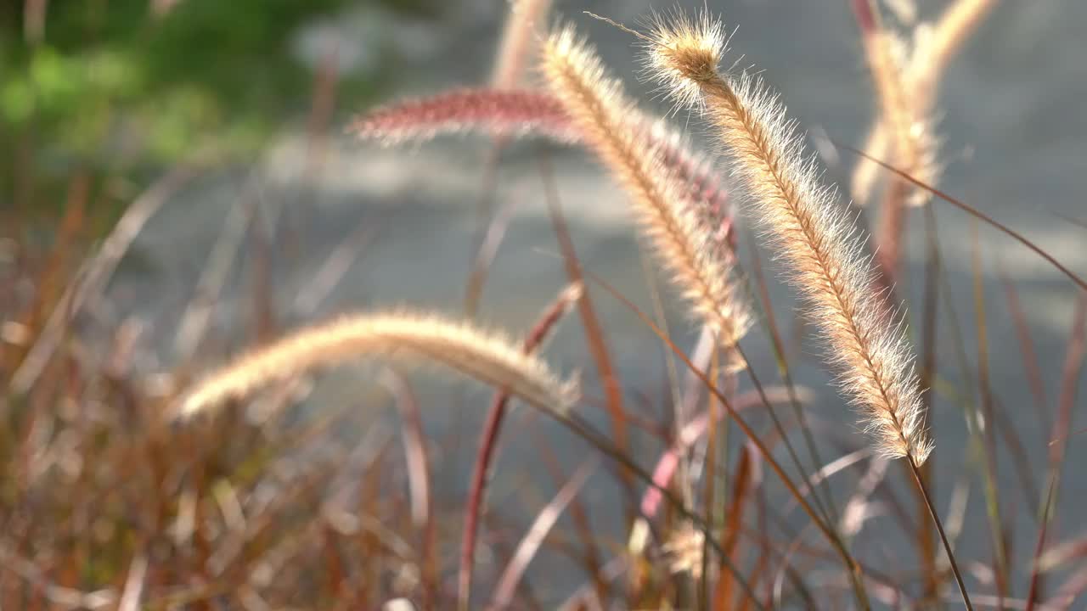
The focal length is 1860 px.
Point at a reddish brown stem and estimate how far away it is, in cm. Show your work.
Pixel: (492, 440)
Opposite edges: (460, 608), (575, 284)
Span in pixels = sqrt((575 - 460)^2 + (608 - 284)^2) = 344 px
Real span ≈ 10.0 cm
Depth = focal length * real span / span in pixels = 1860 * 10.0 / 344 = 54.1 cm
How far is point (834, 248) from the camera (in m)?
0.424
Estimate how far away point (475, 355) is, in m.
0.500
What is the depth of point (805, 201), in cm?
42.1
